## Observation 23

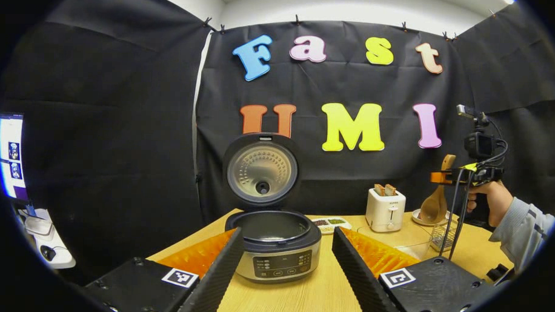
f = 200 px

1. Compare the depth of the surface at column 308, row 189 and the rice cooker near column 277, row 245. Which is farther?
The surface at column 308, row 189.
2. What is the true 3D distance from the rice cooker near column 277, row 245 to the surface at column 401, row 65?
About 1207 millimeters.
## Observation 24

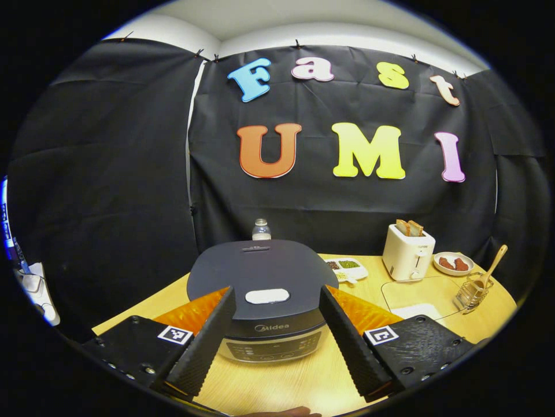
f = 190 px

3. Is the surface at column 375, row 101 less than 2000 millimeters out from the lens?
Yes.
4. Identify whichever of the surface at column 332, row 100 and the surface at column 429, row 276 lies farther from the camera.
The surface at column 332, row 100.
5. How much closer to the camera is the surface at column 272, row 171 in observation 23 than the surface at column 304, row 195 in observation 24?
245 millimeters.
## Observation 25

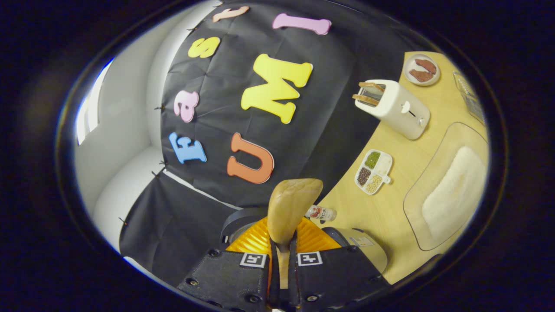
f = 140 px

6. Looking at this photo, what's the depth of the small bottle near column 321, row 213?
About 499 millimeters.
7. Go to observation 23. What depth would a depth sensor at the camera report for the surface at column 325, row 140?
About 982 millimeters.
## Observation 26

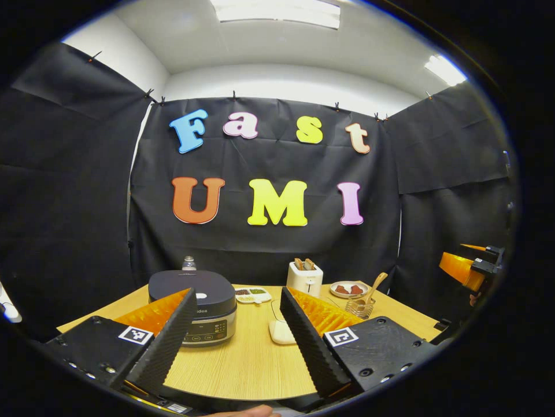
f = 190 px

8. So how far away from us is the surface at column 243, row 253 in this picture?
About 936 millimeters.
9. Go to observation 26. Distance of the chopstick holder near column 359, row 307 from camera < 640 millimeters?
Yes.
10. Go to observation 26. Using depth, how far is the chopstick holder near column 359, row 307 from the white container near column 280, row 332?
About 235 millimeters.
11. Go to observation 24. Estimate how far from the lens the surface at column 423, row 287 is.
About 368 millimeters.
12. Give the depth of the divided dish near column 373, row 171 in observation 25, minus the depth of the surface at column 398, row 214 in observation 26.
-598 millimeters.
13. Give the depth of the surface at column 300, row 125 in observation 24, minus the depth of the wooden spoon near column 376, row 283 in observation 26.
313 millimeters.
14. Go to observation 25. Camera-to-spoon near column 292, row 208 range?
About 89 millimeters.
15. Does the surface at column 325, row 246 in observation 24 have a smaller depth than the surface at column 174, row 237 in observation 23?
Yes.
